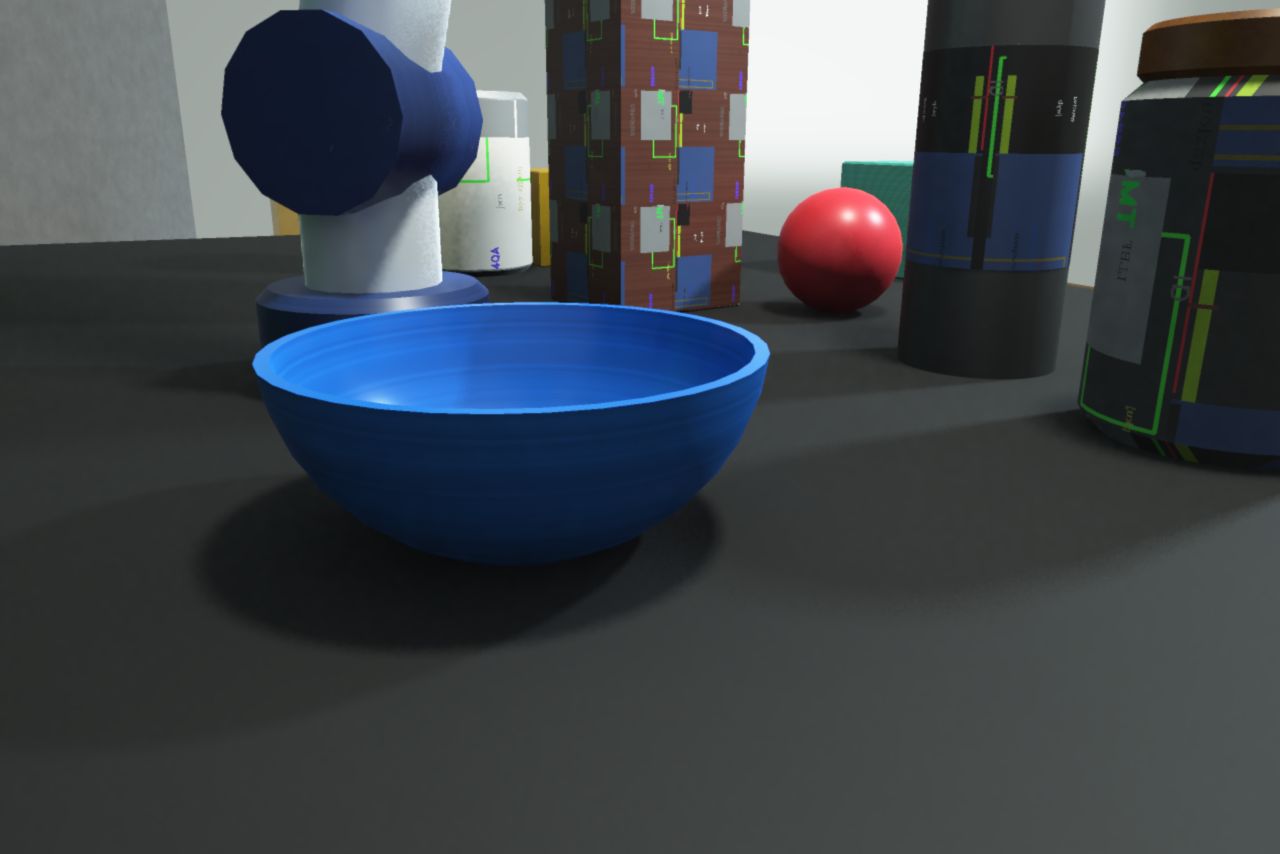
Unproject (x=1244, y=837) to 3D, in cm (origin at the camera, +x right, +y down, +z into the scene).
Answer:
(7.7, 5.3, 12.2)

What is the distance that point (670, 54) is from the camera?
438mm

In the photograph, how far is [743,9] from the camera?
0.454 metres

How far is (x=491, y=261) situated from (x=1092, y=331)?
1.276 ft

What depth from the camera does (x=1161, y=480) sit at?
0.817ft

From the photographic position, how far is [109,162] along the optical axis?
4.264 m

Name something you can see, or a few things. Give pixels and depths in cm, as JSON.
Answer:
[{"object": "bowl", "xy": [515, 456], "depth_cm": 16.0}]

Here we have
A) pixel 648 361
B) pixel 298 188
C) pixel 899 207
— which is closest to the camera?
pixel 648 361

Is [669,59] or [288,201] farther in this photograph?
[669,59]

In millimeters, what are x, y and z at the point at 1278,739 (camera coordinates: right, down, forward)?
(95, 47, 142)

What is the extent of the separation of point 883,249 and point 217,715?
37.4cm

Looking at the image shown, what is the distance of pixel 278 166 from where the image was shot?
0.297 metres

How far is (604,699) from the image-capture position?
0.151 metres

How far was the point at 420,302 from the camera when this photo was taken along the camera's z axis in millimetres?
309

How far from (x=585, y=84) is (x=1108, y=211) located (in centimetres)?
26.0

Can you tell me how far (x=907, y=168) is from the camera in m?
0.576

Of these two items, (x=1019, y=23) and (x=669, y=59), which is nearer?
(x=1019, y=23)
